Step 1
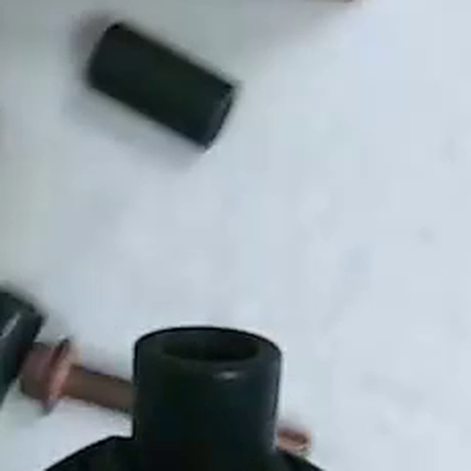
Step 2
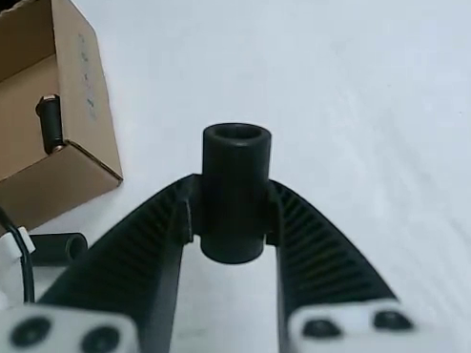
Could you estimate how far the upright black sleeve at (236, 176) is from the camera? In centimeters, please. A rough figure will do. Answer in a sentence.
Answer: Relative to the camera, the upright black sleeve at (236, 176) sits at a depth of 12 cm.
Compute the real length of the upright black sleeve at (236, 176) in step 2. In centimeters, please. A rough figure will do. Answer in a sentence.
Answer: The overall length of the upright black sleeve at (236, 176) in step 2 works out to 4 cm.
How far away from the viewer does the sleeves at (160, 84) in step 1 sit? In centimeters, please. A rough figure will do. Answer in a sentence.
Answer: The distance between the camera and the sleeves at (160, 84) in step 1 comes out to 22 cm.
